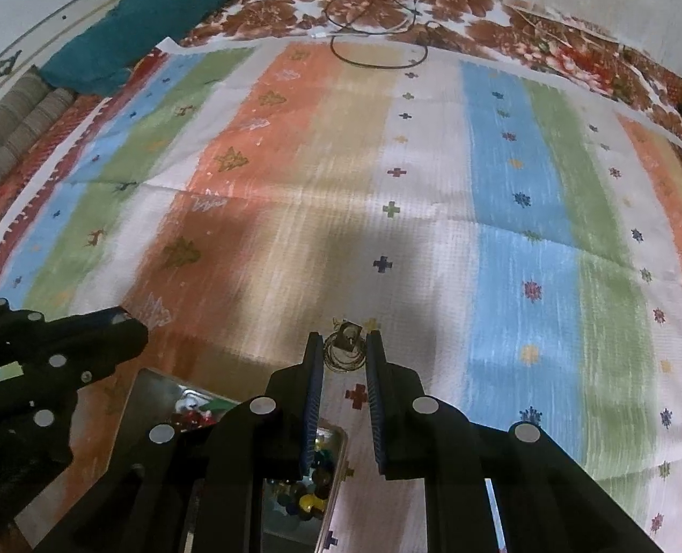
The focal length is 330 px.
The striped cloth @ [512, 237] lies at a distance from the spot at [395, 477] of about 28.2 cm.
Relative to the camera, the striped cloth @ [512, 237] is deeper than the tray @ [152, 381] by 10.1 cm.
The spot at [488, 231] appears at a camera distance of 29.2 cm.
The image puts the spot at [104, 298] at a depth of 27.1 cm.
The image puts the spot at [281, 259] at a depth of 29.2 cm.
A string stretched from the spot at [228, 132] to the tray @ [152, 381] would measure 32.3 cm.
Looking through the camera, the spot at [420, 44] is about 50.7 cm away.
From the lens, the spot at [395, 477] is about 6.8 cm away.
